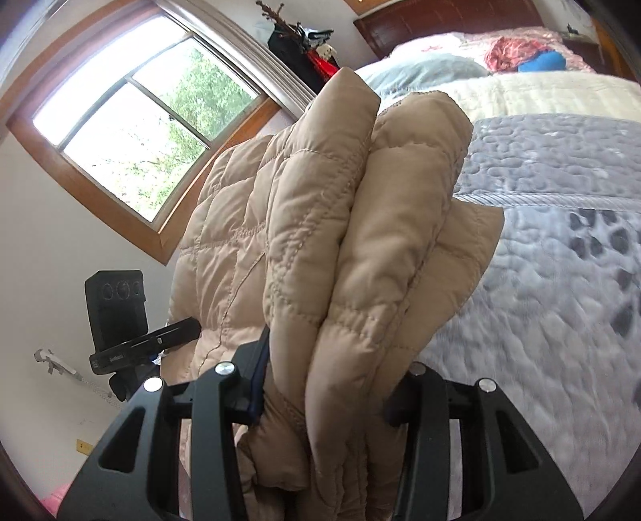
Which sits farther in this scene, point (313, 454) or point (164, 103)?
point (164, 103)

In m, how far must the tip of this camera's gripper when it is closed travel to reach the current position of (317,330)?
0.057

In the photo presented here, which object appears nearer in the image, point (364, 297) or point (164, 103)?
point (364, 297)

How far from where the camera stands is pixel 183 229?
126.1 centimetres

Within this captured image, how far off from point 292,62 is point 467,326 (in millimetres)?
2205

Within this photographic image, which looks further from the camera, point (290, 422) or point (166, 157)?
point (166, 157)

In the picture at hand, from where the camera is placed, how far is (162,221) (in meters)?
1.196

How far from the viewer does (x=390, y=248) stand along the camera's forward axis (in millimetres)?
67

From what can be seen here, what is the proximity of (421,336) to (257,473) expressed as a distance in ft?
0.261

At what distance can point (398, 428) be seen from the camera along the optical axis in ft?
0.227

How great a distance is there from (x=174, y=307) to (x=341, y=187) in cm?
19.5

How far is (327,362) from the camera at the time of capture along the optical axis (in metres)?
0.068

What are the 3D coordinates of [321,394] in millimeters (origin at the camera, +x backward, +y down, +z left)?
(-67, 39, 0)

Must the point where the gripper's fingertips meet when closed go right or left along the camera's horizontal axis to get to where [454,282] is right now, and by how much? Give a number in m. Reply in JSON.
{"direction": "right", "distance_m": 0.046}

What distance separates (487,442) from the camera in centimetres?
4.1

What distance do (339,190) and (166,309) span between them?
145.2cm

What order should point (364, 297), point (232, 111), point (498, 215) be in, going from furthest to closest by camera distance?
point (232, 111), point (498, 215), point (364, 297)

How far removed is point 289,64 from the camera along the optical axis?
59.13 inches

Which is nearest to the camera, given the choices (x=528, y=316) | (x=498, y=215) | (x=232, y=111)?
(x=498, y=215)

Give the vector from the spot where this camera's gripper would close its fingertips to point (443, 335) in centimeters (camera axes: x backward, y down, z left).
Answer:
(-3.3, 1.6, -9.0)

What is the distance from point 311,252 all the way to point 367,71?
0.966 meters

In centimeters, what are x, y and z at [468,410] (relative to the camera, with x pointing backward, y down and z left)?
(-6.1, 4.8, -4.9)

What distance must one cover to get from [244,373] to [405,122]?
11.0 cm

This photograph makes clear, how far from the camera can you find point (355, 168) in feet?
0.256

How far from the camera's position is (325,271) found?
7.5 cm

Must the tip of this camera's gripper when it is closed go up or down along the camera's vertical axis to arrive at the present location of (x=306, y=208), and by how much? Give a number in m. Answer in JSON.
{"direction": "up", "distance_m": 0.055}

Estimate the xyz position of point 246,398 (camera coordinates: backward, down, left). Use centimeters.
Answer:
(-6.9, 4.3, 2.4)
